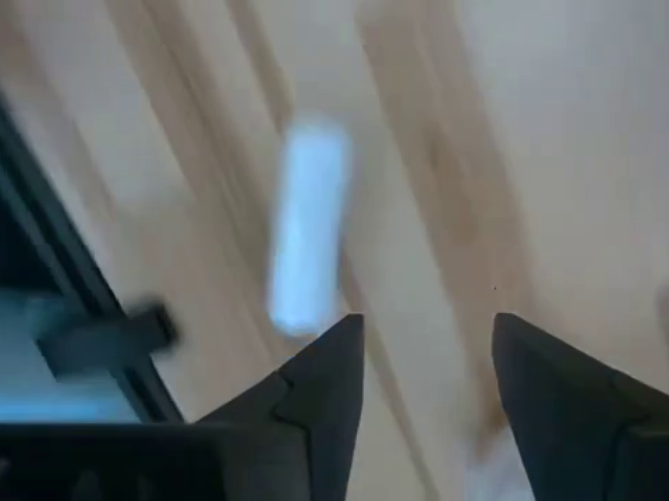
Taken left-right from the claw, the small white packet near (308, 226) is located 1.6 in left.
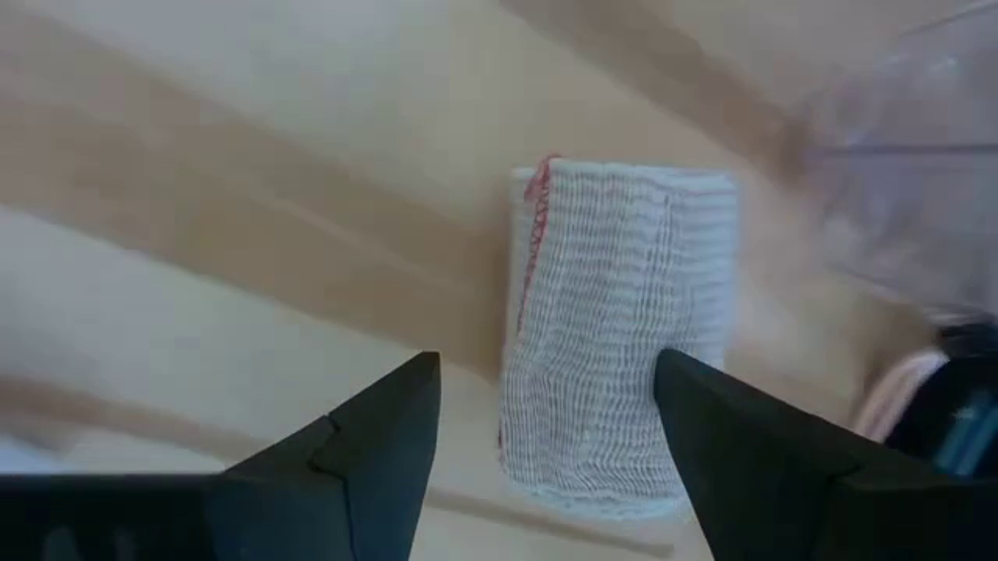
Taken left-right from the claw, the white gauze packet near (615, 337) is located 0.5 in right.
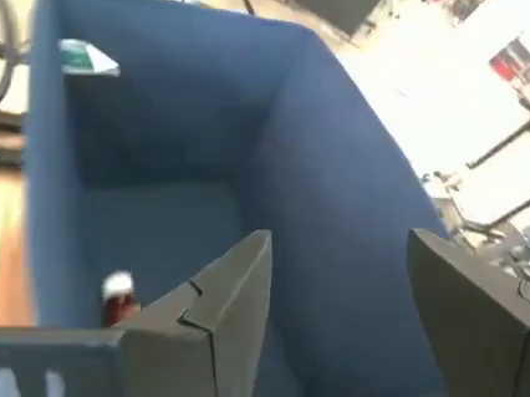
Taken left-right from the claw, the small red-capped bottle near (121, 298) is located 7.1 in left.
